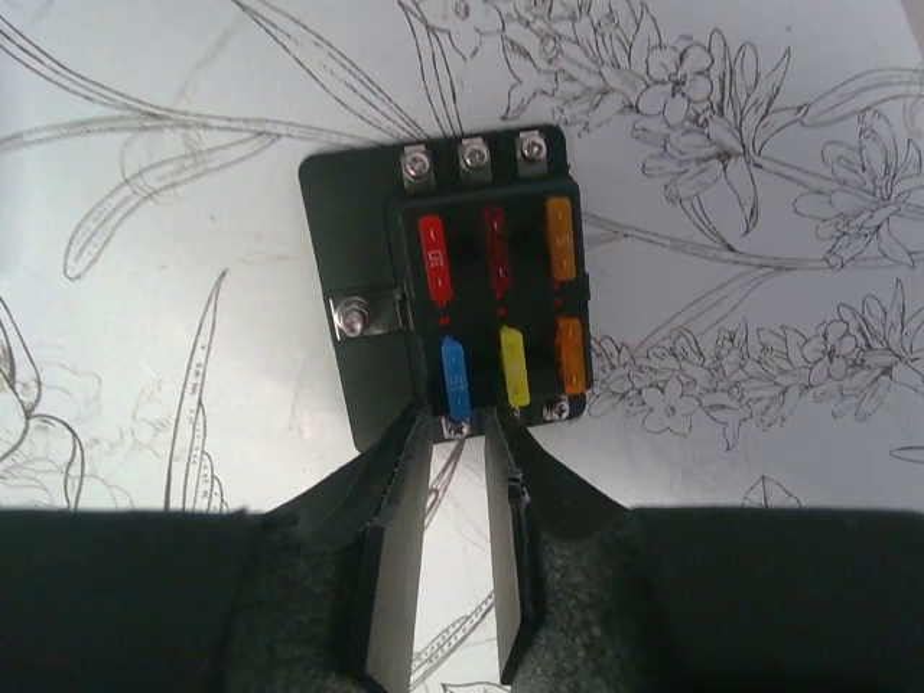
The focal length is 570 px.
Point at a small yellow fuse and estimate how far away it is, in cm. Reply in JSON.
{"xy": [511, 338], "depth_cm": 14.2}
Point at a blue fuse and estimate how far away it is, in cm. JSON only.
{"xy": [454, 354], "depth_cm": 14.1}
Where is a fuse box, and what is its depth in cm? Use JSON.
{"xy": [448, 241], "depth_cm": 14.0}
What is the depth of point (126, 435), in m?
0.161
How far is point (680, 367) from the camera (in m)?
0.178
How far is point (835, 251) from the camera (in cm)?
17.5
